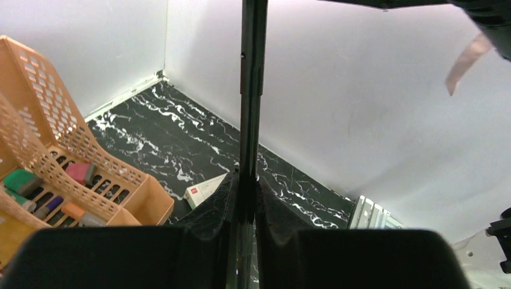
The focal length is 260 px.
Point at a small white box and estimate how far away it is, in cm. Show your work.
Position in the image: (199, 192)
Edge pixels: (187, 200), (218, 175)
Apparent size = sqrt((218 - 187)^2 + (200 - 175)^2) = 40 px
Physical size: about 9.4 cm
Distance = focal length * physical size / apparent size = 260 * 9.4 / 40 = 61.1 cm
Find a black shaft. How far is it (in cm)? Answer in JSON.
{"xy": [250, 50], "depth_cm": 9.5}
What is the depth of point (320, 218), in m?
0.68
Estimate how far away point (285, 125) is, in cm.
73.7
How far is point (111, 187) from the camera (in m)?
0.57
